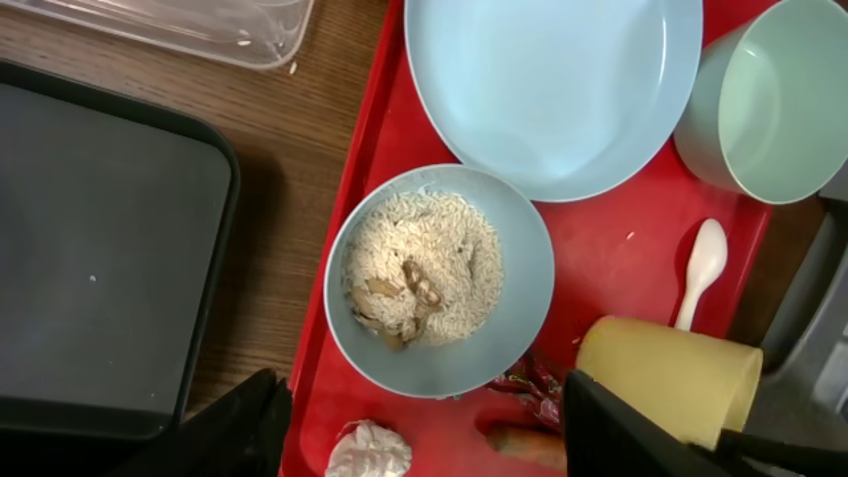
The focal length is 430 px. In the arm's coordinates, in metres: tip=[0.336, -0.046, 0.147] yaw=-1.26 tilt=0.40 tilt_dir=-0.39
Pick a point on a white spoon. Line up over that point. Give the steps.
White spoon: pixel (700, 270)
Where the gripper would land: (351, 260)
Gap right in the picture ~ 0.251 m
Gap up in the picture ~ -0.020 m
Picture right, in the arm's axes = (cos(yaw), sin(yaw)) = (cos(-1.26), sin(-1.26)) = (0.306, -0.952)
Picture up, in the arm's axes = (-sin(yaw), cos(yaw)) = (0.952, 0.306)
Move = gap right * picture right + gap up * picture up = 0.251 * (0.306, -0.952) + (-0.020) * (0.952, 0.306) = (0.058, -0.245) m
New position = tip + move = (0.336, -0.046) + (0.058, -0.245) = (0.394, -0.291) m
Distance to move = sqrt(0.058**2 + (-0.245)**2) = 0.252 m
Already lined up (within 0.02 m)? 0.252 >= 0.02, so no
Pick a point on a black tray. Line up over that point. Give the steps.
Black tray: pixel (92, 252)
Where the gripper would land: (351, 260)
Gap right in the picture ~ -0.127 m
Gap up in the picture ~ 0.008 m
Picture right, in the arm's axes = (cos(yaw), sin(yaw)) = (cos(-1.26), sin(-1.26)) = (0.306, -0.952)
Picture up, in the arm's axes = (-sin(yaw), cos(yaw)) = (0.952, 0.306)
Move = gap right * picture right + gap up * picture up = -0.127 * (0.306, -0.952) + 0.008 * (0.952, 0.306) = (-0.031, 0.123) m
New position = tip + move = (0.336, -0.046) + (-0.031, 0.123) = (0.305, 0.077) m
Distance to move = sqrt((-0.031)**2 + 0.123**2) = 0.127 m
Already lined up (within 0.02 m)? 0.127 >= 0.02, so no
